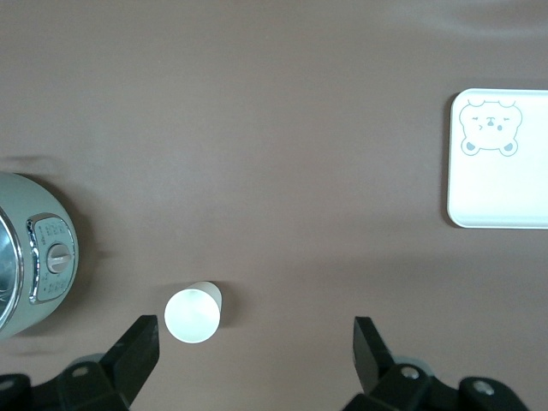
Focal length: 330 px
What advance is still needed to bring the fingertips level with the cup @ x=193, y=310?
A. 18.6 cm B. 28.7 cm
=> B
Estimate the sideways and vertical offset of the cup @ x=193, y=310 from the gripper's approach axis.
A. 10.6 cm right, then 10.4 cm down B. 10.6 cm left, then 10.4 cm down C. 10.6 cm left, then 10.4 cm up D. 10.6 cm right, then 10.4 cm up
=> B
